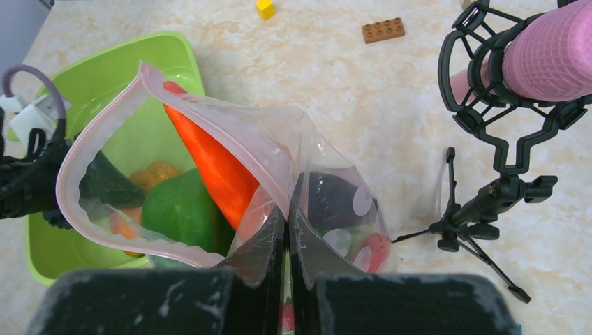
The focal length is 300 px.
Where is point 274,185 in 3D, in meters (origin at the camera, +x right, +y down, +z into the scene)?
(-0.010, 0.007, 0.134)

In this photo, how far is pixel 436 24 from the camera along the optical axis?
0.49m

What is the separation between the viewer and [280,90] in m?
0.50

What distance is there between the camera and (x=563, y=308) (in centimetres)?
33.6

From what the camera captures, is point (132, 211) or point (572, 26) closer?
point (572, 26)

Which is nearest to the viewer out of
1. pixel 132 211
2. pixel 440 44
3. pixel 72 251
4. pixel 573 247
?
pixel 132 211

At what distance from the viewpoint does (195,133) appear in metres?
0.19

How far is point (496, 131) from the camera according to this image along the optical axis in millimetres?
415

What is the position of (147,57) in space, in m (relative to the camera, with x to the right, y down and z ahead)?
(-0.259, -0.195, 0.522)

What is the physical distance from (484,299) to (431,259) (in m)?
0.39

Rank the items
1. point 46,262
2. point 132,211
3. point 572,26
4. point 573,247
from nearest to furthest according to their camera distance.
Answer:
point 572,26, point 132,211, point 573,247, point 46,262

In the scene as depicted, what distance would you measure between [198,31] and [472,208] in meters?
0.56

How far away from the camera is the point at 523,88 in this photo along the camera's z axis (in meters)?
0.16

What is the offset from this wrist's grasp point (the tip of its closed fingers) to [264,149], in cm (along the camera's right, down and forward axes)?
(-1.1, -3.1, 0.0)

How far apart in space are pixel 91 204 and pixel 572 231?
499 millimetres

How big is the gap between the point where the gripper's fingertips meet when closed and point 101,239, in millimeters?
129

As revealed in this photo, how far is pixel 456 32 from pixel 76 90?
0.59 metres

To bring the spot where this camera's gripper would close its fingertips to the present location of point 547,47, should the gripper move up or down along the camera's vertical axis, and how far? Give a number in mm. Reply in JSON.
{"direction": "up", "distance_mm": 76}

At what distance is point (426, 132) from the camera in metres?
0.43

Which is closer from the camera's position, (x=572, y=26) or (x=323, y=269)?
(x=323, y=269)

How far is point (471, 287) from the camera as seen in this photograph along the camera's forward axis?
0.107 ft

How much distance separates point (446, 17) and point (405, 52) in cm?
9.5

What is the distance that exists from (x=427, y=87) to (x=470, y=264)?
0.26 meters

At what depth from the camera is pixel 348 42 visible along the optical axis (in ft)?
1.67

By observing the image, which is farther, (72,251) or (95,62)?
(95,62)

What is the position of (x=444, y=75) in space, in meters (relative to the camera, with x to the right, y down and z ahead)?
(0.097, -0.062, 0.197)

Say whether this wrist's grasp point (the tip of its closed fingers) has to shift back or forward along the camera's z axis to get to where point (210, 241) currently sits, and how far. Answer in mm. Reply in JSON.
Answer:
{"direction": "forward", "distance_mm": 76}
